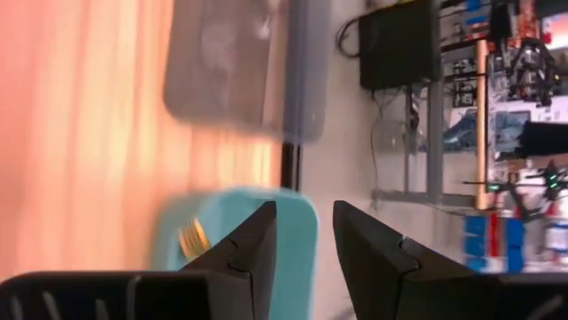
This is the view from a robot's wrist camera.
The distance separating the teal bin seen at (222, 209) from the fingertips is 20.1 centimeters.
